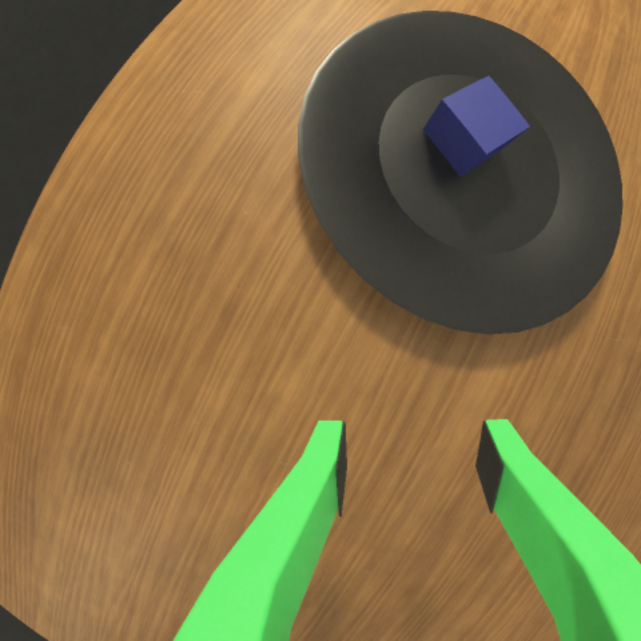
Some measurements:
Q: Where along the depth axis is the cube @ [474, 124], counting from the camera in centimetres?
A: Around 17.9 cm.
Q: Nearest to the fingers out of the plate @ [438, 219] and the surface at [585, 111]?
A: closer: the plate @ [438, 219]
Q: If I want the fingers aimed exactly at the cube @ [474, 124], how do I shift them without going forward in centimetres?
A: The offset is 3.8 cm to the right and 11.5 cm up.
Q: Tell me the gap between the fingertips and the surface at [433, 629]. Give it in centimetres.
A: Something like 22.8 cm.
